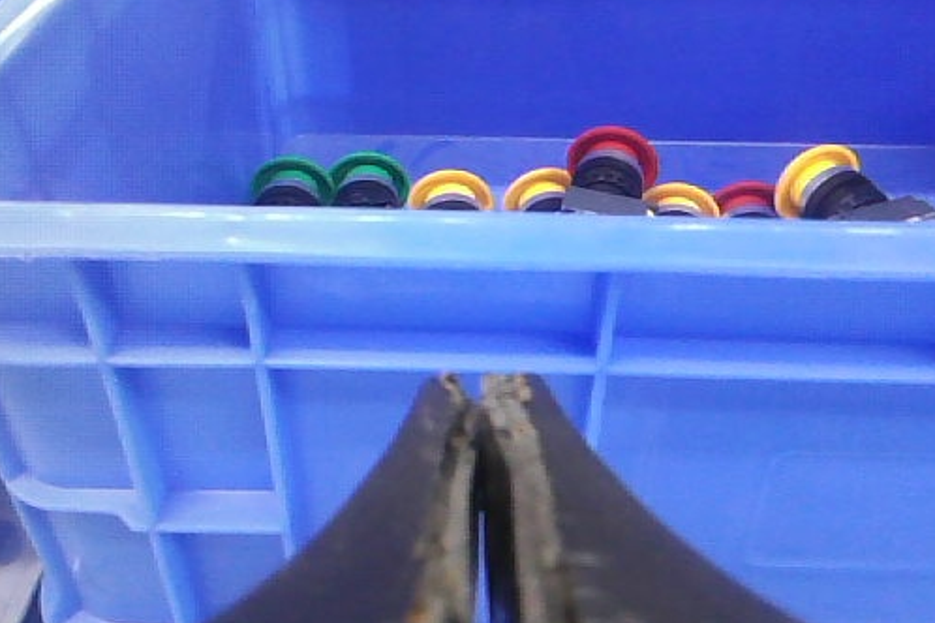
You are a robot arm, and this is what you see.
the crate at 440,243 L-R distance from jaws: left: 0.005 m
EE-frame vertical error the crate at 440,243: up: 0.016 m
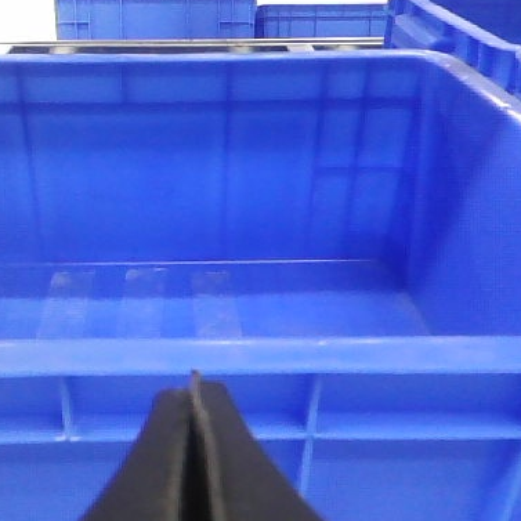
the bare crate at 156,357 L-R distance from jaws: left: 0.008 m
